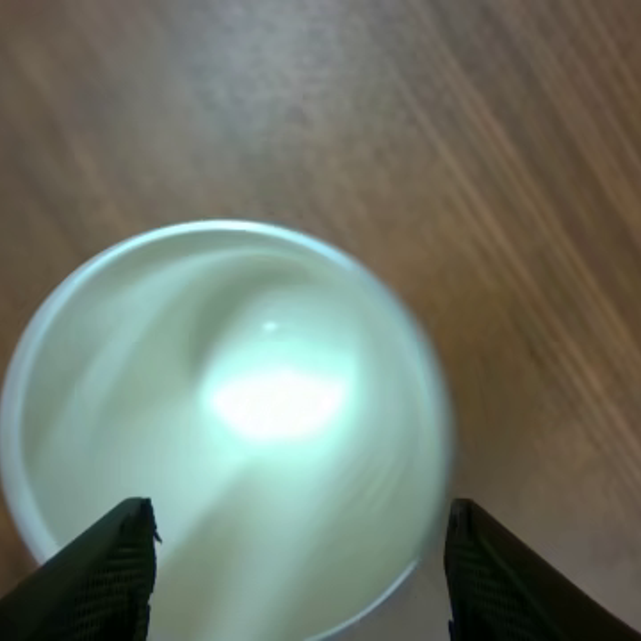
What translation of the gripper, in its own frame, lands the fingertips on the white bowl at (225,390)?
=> Left: 2.3 centimetres; down: 2.5 centimetres; forward: 8.0 centimetres.
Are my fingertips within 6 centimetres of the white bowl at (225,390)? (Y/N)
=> N.
